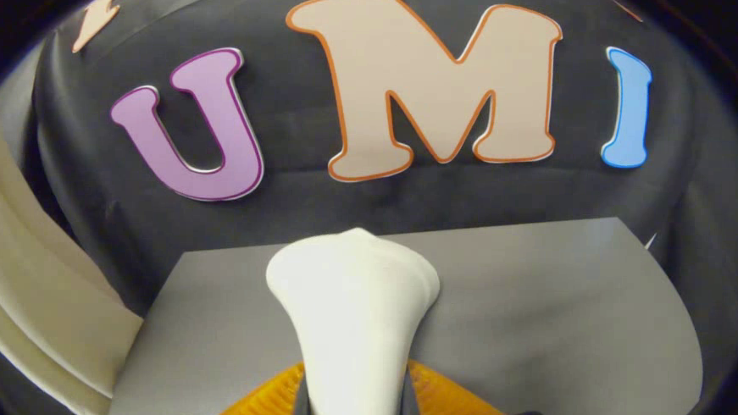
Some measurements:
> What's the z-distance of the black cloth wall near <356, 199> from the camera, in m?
The picture puts the black cloth wall near <356, 199> at a depth of 0.44 m.
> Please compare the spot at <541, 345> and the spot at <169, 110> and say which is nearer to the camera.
Weighing the spot at <541, 345> against the spot at <169, 110> for camera distance, the nearer is the spot at <541, 345>.
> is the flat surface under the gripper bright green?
No, it's grey
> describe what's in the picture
A wide-angle view of a smooth white object in front of the camera with orange parts beside it, over a grey flat surface, with large cutout letters on a dark cloth behind and a cream-colored object on the left.
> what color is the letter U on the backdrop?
Purple
